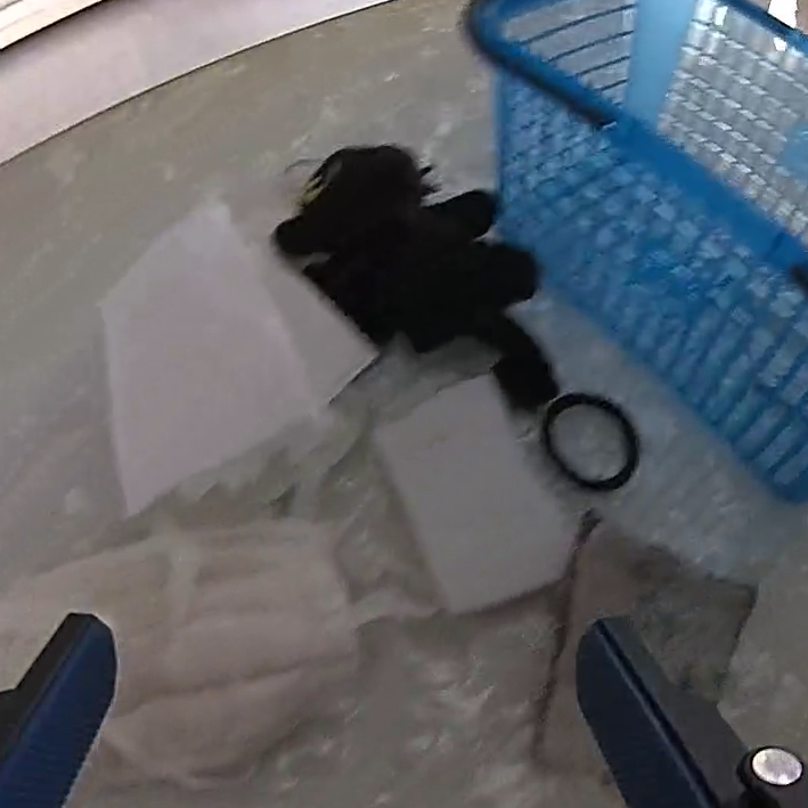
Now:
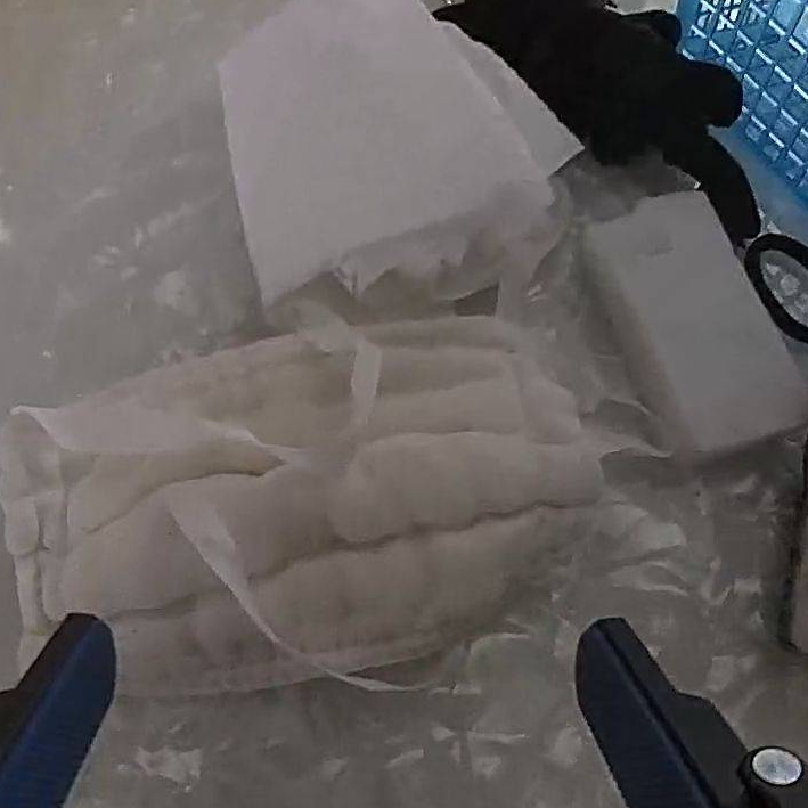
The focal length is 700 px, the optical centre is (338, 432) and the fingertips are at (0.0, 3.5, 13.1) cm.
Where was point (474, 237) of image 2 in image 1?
[273, 458]
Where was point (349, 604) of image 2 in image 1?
[180, 729]
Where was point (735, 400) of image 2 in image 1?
[495, 566]
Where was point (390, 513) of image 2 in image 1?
[199, 671]
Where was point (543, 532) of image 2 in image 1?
[310, 682]
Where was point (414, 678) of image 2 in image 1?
[235, 777]
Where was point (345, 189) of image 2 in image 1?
[179, 427]
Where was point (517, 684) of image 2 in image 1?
[314, 783]
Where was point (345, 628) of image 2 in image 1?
[180, 745]
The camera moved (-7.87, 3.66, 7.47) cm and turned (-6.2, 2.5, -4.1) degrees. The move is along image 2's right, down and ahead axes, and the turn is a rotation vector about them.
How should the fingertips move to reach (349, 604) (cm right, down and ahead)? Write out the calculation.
Match in image 1: (180, 729)
Lens distortion: too large to triangulate
Depth by eye ~ 16.8 cm
Right of the camera = (x - centre x) * depth / focal length = (349 - 338) * 16.8 / 700 = 0.3 cm
Down from the camera = (y - centre y) * depth / focal length = (604 - 432) * 16.8 / 700 = 4.1 cm
From the fingertips = (right, down, depth) - fingertips = (0.3, 4.1, 16.8) - (0.0, 3.5, 13.1) = (0.3, 0.6, 3.7) cm
Between the fingers? no
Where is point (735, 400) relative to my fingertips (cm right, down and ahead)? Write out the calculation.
Match in image 1: (495, 566)
Lens distortion: too large to triangulate
Depth by eye ~ 20.0 cm
Right of the camera ~ 12.8 cm
Down from the camera ~ -1.0 cm
From the fingertips = (right, down, depth) - fingertips = (12.8, -1.0, 20.0) - (0.0, 3.5, 13.1) = (12.8, -4.5, 6.9) cm
Between the fingers? no
